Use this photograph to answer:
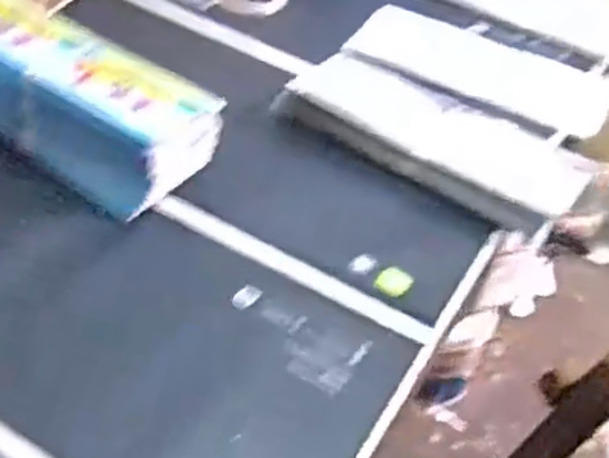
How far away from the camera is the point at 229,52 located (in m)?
1.003

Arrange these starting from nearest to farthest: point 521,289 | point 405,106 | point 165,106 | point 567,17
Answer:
1. point 165,106
2. point 405,106
3. point 567,17
4. point 521,289

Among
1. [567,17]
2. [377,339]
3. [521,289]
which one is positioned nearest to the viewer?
[377,339]

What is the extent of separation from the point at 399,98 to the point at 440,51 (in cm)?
17.8

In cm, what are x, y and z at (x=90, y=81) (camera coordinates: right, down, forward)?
(-21.4, -14.8, 83.6)

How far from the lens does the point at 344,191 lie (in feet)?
2.924

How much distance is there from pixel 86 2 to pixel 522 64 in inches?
22.50

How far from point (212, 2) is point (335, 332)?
571mm

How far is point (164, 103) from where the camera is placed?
0.838 metres

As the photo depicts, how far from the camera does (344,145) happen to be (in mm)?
920

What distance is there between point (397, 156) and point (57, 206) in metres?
0.356

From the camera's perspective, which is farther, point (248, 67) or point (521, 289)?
point (521, 289)

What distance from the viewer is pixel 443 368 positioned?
1.623m

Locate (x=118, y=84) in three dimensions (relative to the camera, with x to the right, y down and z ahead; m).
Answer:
(-0.187, -0.145, 0.840)

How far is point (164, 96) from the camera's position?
84.4cm

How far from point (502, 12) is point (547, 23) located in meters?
0.063

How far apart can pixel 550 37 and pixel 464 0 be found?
136 mm

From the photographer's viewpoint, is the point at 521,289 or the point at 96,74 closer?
the point at 96,74

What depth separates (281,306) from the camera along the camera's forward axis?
76.8 cm

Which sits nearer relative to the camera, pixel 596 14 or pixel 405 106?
pixel 405 106

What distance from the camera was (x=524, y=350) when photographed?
2.027 metres

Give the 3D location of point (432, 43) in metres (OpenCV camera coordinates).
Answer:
(0.166, -0.242, 1.115)

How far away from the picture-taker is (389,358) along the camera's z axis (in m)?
0.734
